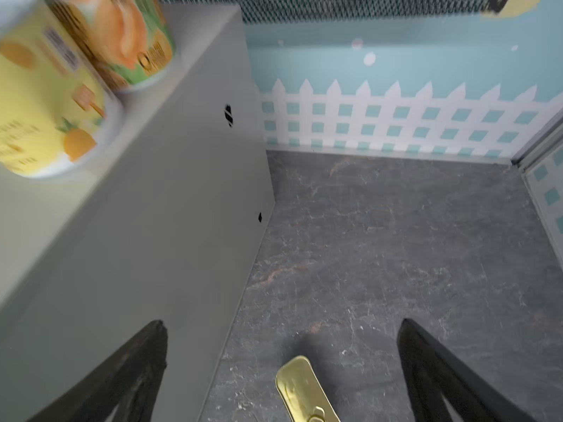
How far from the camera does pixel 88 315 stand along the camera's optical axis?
146 mm

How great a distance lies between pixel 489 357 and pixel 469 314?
0.057 meters

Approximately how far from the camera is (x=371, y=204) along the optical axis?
0.511 metres

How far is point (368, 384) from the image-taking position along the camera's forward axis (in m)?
0.367

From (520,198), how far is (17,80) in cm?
73.0

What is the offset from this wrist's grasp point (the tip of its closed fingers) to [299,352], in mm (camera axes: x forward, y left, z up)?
(298, -30, -168)

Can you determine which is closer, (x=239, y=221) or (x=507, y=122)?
(x=239, y=221)

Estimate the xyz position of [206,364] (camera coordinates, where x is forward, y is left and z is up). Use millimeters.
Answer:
(347, 107, -205)

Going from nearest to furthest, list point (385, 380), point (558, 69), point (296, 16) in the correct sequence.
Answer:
1. point (296, 16)
2. point (385, 380)
3. point (558, 69)

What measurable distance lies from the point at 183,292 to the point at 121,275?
90 mm

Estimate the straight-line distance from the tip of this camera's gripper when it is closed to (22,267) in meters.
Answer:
0.123

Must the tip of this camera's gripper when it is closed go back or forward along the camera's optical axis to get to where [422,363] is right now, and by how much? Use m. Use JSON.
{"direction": "back", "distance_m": 0.017}

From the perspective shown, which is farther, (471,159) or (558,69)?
(471,159)

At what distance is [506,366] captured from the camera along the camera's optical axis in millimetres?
364

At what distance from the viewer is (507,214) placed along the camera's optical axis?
477mm

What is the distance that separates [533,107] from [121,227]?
700 millimetres

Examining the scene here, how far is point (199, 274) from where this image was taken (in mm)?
268

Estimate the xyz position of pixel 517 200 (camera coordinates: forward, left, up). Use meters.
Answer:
(0.490, -0.492, 0.020)

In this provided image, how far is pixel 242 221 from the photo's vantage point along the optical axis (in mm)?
362

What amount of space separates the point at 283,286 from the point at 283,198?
0.182 meters

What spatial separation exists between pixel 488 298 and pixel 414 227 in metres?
0.156

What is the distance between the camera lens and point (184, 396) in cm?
29.9

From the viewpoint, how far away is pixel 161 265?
20.2cm

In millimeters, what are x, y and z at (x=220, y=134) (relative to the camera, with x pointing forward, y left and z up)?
(245, 64, 76)

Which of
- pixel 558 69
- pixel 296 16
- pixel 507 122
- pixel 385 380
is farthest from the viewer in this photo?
pixel 507 122

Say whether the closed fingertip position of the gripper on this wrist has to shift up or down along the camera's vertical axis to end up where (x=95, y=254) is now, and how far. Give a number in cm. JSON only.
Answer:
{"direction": "up", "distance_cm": 2.3}

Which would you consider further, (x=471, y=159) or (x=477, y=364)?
(x=471, y=159)
